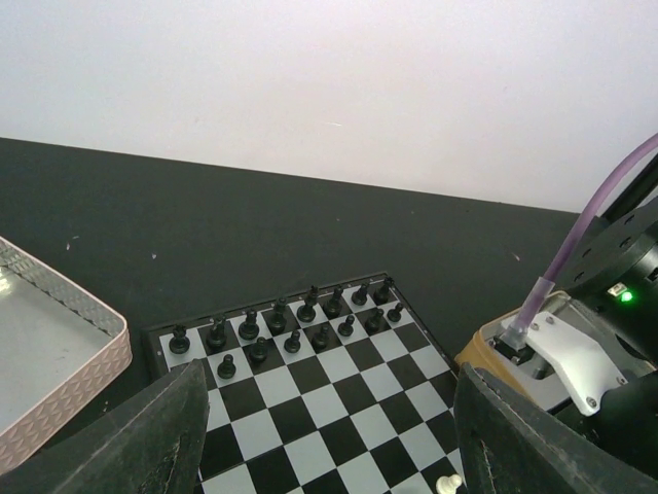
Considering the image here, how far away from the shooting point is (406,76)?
22.40 inches

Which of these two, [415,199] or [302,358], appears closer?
[302,358]

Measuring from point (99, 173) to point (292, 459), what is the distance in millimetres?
430

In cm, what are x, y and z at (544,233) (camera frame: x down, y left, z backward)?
(-2.9, -37.3, -69.9)

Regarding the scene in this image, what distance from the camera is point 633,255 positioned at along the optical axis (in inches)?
6.71

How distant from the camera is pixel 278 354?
371mm

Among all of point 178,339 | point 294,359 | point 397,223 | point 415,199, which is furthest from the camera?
point 415,199

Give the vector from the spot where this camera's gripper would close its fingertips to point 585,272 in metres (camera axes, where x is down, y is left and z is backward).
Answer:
(-0.022, -0.124, -0.100)

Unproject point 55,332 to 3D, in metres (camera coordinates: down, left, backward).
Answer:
(0.072, 0.238, -0.343)

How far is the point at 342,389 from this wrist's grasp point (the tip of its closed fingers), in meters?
0.282

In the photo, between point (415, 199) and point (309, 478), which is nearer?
point (309, 478)

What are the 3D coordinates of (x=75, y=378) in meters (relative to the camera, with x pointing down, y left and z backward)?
(0.091, 0.181, -0.283)

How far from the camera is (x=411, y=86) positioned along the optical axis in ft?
1.903

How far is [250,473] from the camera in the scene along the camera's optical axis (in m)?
0.292

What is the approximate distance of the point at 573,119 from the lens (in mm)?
665

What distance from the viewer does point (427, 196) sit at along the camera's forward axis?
0.686 m

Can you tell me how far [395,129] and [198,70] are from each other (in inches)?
11.59

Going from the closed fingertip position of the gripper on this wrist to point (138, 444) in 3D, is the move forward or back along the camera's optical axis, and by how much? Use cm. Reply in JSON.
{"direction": "back", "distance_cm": 3.2}

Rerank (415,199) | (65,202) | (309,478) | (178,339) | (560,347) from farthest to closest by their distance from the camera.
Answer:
(415,199) → (65,202) → (178,339) → (309,478) → (560,347)

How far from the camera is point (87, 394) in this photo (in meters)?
0.308

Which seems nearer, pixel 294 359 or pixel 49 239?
pixel 294 359

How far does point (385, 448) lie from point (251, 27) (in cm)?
48.8

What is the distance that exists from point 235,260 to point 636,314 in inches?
14.87

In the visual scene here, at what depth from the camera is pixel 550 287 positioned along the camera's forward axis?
25.0 centimetres

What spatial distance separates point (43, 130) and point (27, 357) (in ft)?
1.171

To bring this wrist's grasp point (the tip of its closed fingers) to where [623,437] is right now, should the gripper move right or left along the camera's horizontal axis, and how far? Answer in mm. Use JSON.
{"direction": "right", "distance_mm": 155}

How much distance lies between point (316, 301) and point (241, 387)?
106 mm
